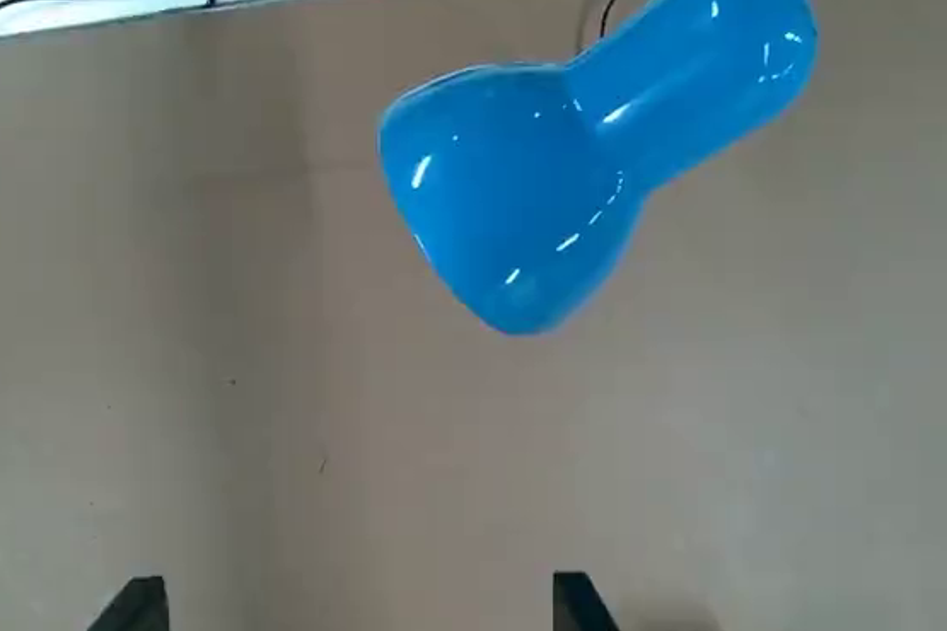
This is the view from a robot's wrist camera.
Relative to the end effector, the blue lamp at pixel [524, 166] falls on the right.
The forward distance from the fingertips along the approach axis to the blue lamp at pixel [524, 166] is 0.078 metres.
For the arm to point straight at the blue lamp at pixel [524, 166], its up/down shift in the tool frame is 0.107 metres up.
